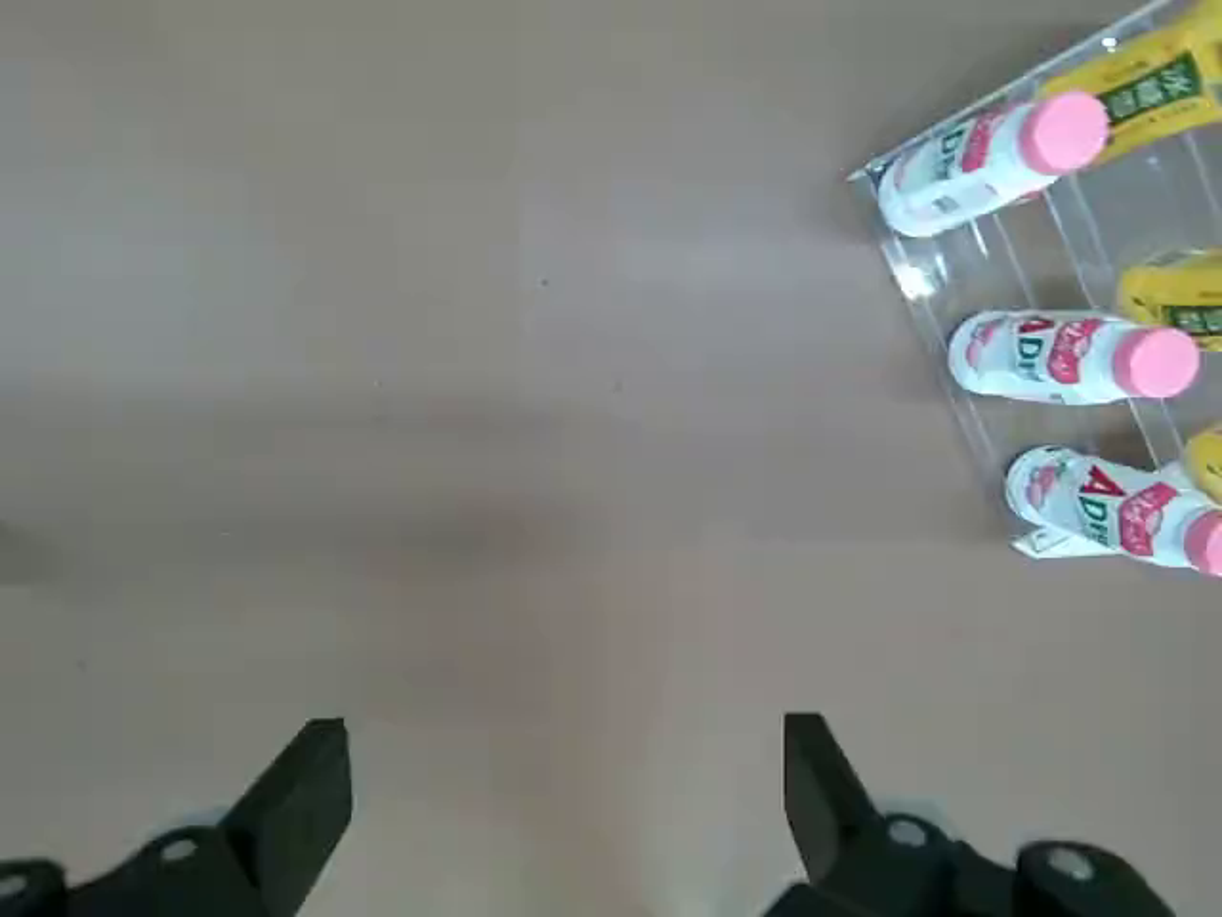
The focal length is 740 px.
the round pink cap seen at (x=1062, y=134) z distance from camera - 38.9 cm
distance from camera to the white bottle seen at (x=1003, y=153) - 41.5 cm
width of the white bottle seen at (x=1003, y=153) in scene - 5.7 cm
